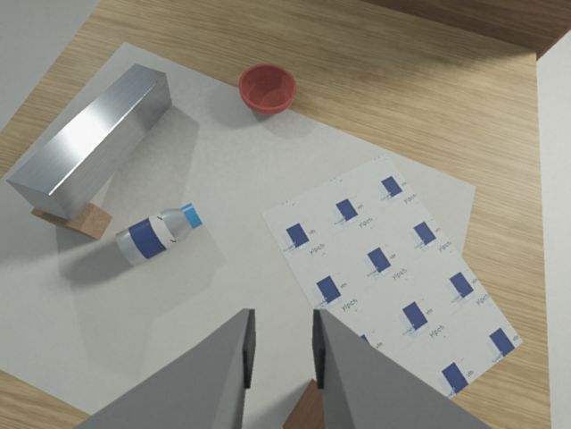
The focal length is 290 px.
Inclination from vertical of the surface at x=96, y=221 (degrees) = 0
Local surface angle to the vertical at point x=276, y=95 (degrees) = 90
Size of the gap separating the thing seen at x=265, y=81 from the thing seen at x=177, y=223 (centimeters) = 16
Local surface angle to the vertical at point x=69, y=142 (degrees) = 77
